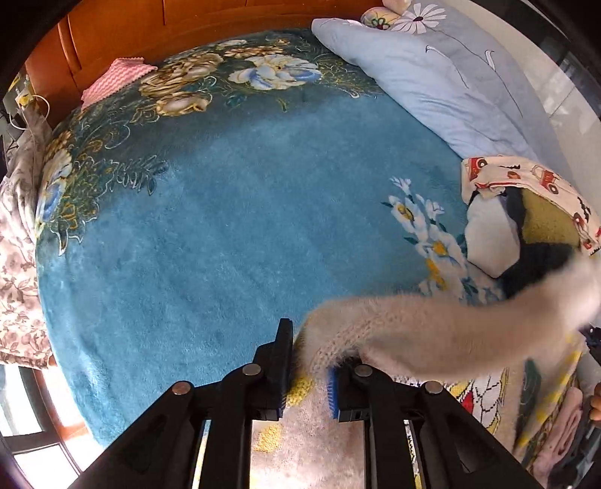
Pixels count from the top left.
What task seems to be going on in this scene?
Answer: Someone seems to be using a gripper to pick up or sort soft fabric items on a bed.
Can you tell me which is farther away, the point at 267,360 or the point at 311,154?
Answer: point at 311,154
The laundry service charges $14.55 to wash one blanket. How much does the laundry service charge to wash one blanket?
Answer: It charges $14.55 to wash one blanket.
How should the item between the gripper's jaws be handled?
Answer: Grip it firmly but gently and lift it slowly, so the soft fabric doesn't slip, snag or stretch.
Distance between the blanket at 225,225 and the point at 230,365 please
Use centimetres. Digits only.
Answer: 13.5
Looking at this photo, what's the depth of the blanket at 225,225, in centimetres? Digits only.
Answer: 22.4
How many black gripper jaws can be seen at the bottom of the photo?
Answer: There are two black gripper jaws.
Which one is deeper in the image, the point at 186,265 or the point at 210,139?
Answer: point at 210,139
